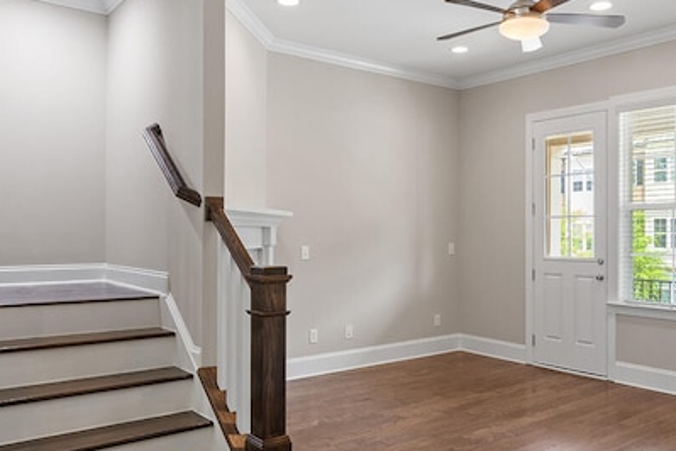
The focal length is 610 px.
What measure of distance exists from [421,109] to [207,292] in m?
3.84

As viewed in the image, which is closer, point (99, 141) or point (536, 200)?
point (99, 141)

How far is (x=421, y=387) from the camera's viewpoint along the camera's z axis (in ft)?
16.5

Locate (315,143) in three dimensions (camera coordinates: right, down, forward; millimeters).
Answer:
(-189, -741, 5620)

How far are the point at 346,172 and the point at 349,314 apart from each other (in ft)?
4.41

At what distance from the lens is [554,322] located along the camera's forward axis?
5.61 metres

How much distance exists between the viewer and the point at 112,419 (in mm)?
2964

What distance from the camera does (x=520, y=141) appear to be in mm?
6001

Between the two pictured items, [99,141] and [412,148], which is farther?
[412,148]

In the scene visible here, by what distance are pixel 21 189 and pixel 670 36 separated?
505 cm

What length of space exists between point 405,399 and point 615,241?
7.47 ft

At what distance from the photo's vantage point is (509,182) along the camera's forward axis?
6117 mm

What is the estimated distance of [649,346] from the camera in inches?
192

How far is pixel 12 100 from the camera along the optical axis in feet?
14.6

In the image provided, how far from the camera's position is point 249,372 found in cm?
285

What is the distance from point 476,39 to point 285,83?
5.56 ft

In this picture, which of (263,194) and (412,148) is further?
(412,148)

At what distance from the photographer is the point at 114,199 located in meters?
4.53

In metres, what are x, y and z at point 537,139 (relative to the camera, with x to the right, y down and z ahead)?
(1.94, -0.83, 5.83)

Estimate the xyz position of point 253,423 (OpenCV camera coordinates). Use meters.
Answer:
(-0.37, 0.87, 2.71)

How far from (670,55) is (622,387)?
2.76 meters
